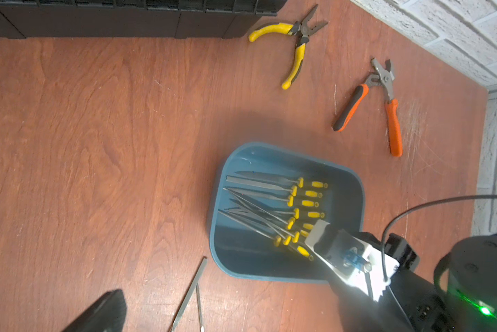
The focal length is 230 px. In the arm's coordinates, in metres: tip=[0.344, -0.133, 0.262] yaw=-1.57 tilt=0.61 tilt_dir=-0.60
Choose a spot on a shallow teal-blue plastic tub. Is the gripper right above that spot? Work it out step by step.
Shallow teal-blue plastic tub: pixel (244, 254)
Where the gripper would land: (169, 207)
Offset right in the picture ≈ 0.107 m
Offset up in the picture ≈ -0.069 m
Picture right, in the arm's axes = (cos(yaw), sin(yaw)) = (cos(-1.57), sin(-1.57)) = (0.001, -1.000)
Picture up, in the arm's axes = (-sin(yaw), cos(yaw)) = (1.000, 0.001)
Move = offset right · picture right + offset up · picture up = 0.107 · (0.001, -1.000) + (-0.069) · (1.000, 0.001) = (-0.069, -0.107) m
Target = tip + move = (0.344, -0.133) + (-0.069, -0.107) = (0.275, -0.240) m
Distance to move = √((-0.069)² + (-0.107)²) = 0.127 m
Lined up (within 0.02 m)? 0.127 ≥ 0.02, so no
